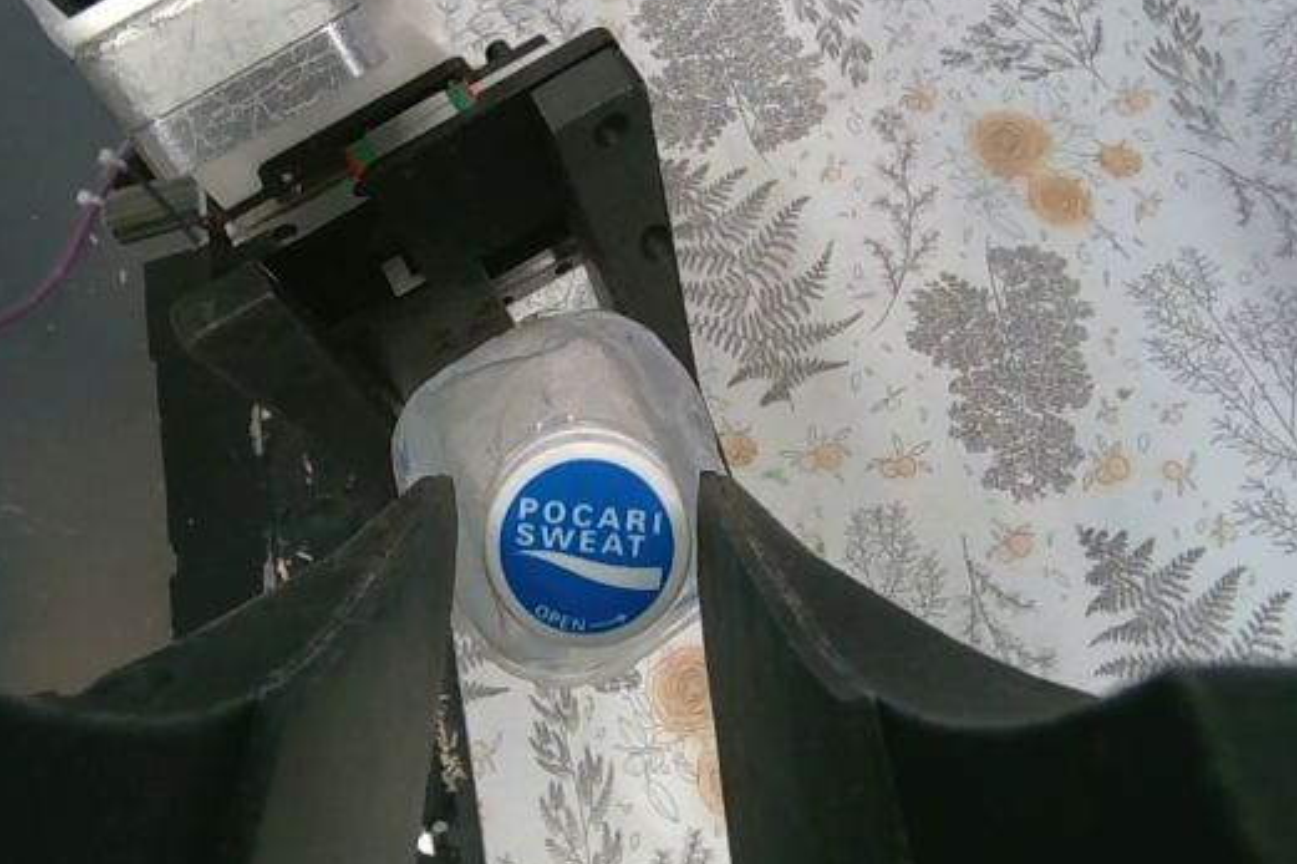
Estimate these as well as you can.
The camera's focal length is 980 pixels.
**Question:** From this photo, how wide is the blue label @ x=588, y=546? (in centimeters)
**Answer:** 2.4 centimeters.

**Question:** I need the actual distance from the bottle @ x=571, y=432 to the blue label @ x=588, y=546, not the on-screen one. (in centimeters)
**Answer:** 1.6 centimeters.

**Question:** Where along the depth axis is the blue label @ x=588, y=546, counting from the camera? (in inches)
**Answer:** 5.4 inches.

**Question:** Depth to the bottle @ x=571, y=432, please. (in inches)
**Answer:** 5.5 inches.

